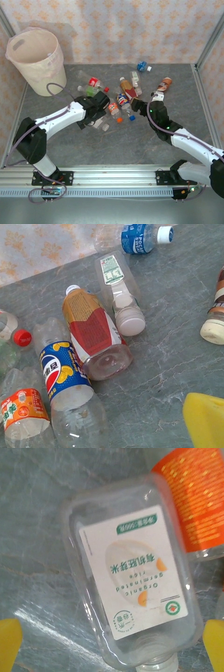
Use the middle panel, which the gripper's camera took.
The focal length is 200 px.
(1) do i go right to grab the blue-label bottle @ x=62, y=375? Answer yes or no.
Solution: no
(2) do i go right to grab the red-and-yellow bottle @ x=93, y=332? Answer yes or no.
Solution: yes
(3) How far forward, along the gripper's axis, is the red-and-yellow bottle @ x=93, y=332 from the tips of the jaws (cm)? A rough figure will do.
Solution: 16 cm
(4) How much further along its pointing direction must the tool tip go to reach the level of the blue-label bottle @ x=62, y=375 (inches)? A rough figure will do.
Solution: 5 in
